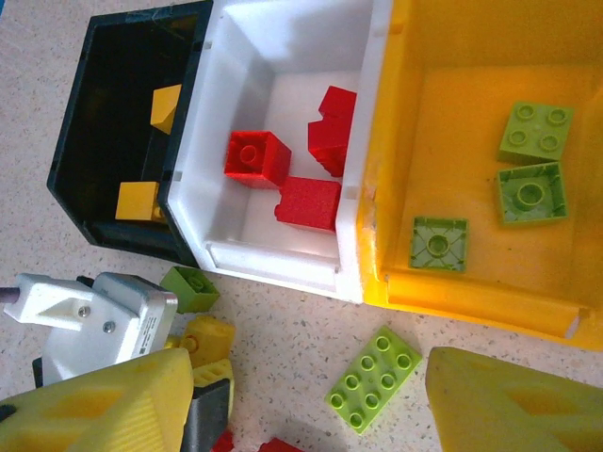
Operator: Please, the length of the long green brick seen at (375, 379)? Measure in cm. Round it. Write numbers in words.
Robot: Six centimetres.
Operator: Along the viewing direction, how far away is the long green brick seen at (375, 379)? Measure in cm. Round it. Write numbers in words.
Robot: Twenty-three centimetres.
